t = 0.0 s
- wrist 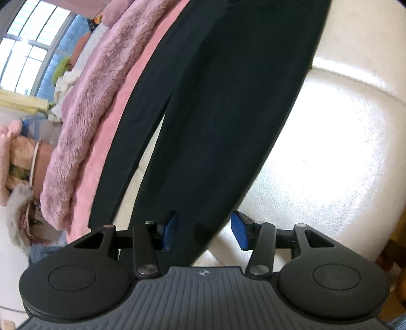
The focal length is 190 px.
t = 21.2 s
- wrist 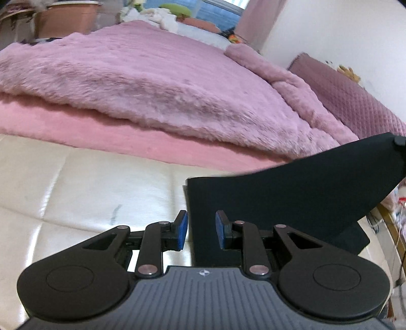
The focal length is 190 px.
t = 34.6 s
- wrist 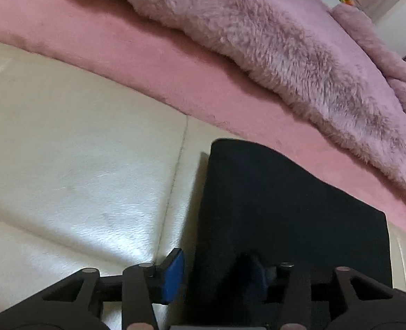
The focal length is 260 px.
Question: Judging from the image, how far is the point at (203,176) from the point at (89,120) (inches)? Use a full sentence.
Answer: The point at (89,120) lies at a distance from the point at (203,176) of about 4.3 inches.

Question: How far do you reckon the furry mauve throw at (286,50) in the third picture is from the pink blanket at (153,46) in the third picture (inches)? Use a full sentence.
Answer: Measured in 3D, the distance from the furry mauve throw at (286,50) in the third picture to the pink blanket at (153,46) in the third picture is 5.9 inches.

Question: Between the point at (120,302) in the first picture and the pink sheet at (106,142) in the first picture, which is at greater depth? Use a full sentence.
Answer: From the camera's viewpoint, the farther of the point at (120,302) in the first picture and the pink sheet at (106,142) in the first picture is the pink sheet at (106,142) in the first picture.

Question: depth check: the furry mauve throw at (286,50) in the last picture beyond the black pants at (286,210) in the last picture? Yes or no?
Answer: yes

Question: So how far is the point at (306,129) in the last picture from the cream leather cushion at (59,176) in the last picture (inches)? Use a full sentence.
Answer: The segment joining the point at (306,129) in the last picture and the cream leather cushion at (59,176) in the last picture has a length of 11.7 inches.

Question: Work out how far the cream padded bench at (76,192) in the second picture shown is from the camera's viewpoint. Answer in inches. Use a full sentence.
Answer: Measured from the camera, the cream padded bench at (76,192) in the second picture shown is 9.4 inches away.

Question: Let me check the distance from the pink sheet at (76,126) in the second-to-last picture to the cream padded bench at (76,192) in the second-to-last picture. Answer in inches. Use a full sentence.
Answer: Between the pink sheet at (76,126) in the second-to-last picture and the cream padded bench at (76,192) in the second-to-last picture, the distance is 6.1 inches.

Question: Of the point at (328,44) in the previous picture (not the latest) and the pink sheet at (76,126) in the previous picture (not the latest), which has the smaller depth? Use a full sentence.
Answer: The nearer to the camera, of the point at (328,44) in the previous picture (not the latest) and the pink sheet at (76,126) in the previous picture (not the latest), is the pink sheet at (76,126) in the previous picture (not the latest).

